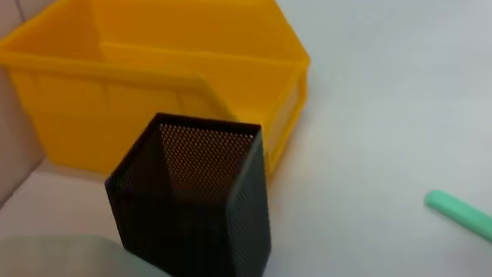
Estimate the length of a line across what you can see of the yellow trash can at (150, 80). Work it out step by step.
Real size ≈ 24.4 cm
Edge pixels: (8, 71), (305, 90)
Apparent size = √((305 − 8)² + (90 − 71)²) = 298 px
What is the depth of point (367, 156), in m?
0.487
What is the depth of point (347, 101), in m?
0.556
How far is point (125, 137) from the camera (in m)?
0.450
